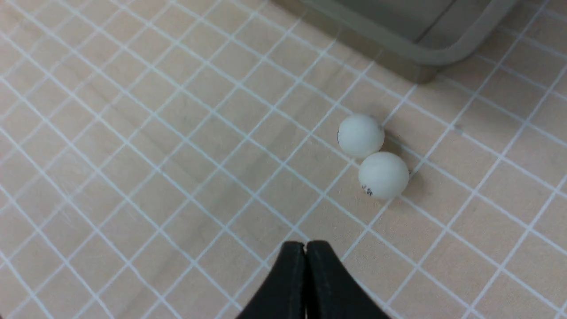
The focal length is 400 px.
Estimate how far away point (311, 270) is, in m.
0.10
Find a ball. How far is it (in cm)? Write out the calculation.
Location: (361, 132)
Edges: (342, 149), (377, 122)
Size in the image = √((377 − 342)² + (149 − 122)²) = 44 px
True size ≈ 3.6 cm
Depth = focal length × true size / size in the image = 400 × 3.6 / 44 = 32.7 cm
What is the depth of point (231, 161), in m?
0.38
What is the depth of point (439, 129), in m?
0.36
